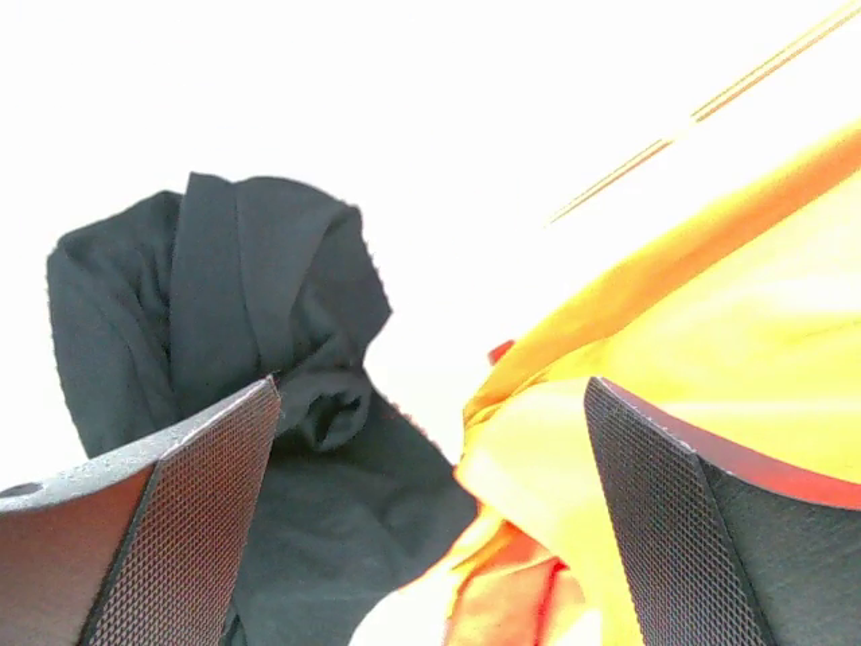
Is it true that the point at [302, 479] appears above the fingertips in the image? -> no
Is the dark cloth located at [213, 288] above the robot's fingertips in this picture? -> yes
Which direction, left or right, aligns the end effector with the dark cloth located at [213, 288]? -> left
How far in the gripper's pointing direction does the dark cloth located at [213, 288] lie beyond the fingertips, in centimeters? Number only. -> 15
